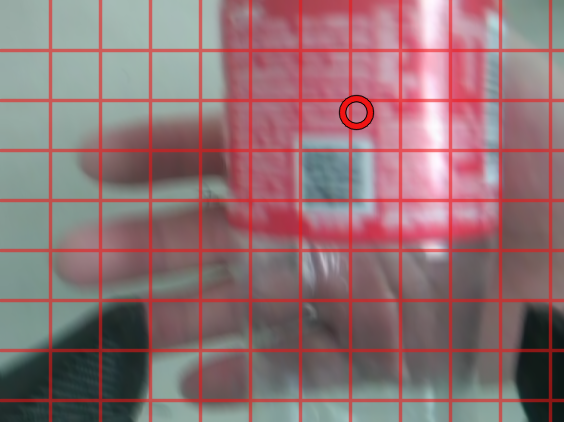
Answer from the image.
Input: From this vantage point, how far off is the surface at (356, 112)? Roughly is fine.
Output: 0.09 m or so.
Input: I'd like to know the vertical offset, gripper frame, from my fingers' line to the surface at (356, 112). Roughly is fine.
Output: Move 0.06 m up.
